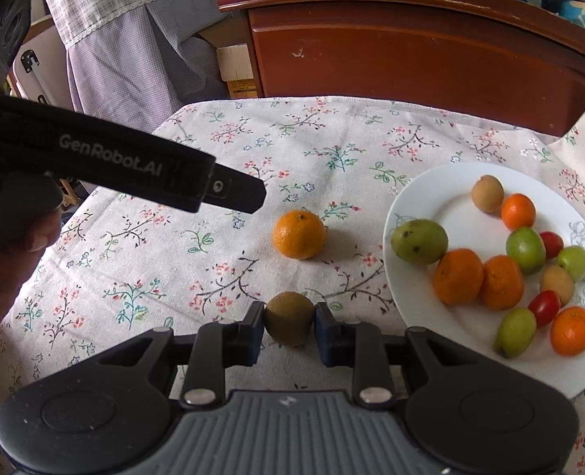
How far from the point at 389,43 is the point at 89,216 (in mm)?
377

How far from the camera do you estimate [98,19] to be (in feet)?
1.159

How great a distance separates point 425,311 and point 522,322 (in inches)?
2.36

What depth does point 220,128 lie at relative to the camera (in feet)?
1.149

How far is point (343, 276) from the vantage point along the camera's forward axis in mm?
192

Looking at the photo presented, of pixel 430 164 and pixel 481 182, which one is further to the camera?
pixel 430 164

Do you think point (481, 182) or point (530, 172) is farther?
point (530, 172)

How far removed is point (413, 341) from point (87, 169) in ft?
0.374

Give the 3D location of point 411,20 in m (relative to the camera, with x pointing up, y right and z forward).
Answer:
(0.224, 0.124, 0.229)

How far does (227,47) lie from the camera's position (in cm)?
46.2

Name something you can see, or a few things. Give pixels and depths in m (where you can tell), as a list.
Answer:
- floral tablecloth (219,154)
- green mango-like fruit (420,241): 0.157 m
- dark wooden cabinet (412,46): 0.254 m
- white plate (420,194): 0.212 m
- small brown fruit (289,318): 0.127 m

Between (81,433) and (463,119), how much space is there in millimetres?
389

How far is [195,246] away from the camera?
0.227m

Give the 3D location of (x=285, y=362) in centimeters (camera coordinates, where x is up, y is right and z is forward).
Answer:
(-7.0, -0.3, 15.7)

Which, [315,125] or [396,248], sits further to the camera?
[315,125]

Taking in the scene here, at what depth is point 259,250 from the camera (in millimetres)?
214

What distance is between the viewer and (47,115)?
0.061 m

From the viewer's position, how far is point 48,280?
218 millimetres
